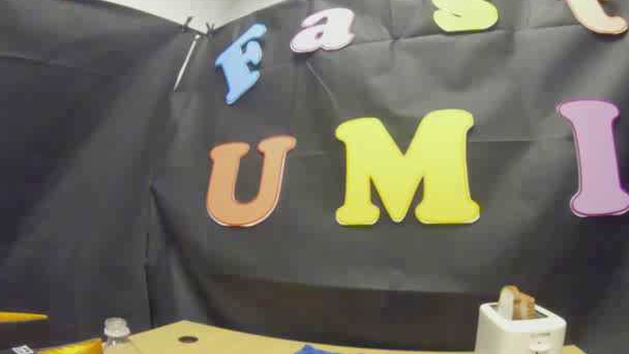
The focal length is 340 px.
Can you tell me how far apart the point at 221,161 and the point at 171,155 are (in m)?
0.290

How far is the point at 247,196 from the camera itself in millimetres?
986

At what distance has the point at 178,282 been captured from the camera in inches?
40.42

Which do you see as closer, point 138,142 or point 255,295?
point 255,295

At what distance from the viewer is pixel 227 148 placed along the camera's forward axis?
3.606 ft

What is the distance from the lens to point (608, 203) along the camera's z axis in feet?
1.585

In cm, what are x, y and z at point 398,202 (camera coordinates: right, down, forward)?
(19.8, 6.6, 75.8)

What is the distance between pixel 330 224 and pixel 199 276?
499 mm

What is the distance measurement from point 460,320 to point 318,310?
352 mm

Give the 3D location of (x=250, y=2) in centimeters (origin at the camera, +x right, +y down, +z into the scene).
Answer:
(-38.6, -111.1, 158.3)

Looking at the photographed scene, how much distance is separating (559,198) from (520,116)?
241 mm

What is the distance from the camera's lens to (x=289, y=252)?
85.0 centimetres

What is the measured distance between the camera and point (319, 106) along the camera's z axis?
0.971 meters

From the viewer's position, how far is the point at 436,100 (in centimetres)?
79.4

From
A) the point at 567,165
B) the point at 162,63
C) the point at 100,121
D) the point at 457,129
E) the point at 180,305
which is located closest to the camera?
the point at 567,165

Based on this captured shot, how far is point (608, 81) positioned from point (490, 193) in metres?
0.477

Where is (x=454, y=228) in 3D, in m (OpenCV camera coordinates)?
(0.308, 0.123, 0.673)

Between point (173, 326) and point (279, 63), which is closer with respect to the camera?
point (173, 326)

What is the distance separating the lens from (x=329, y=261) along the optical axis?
788 millimetres

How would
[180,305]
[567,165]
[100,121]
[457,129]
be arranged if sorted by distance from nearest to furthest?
1. [567,165]
2. [457,129]
3. [180,305]
4. [100,121]

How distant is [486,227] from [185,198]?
37.13 inches

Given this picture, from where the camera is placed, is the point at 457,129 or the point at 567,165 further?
the point at 457,129

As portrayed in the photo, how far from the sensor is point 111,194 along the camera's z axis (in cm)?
108.4
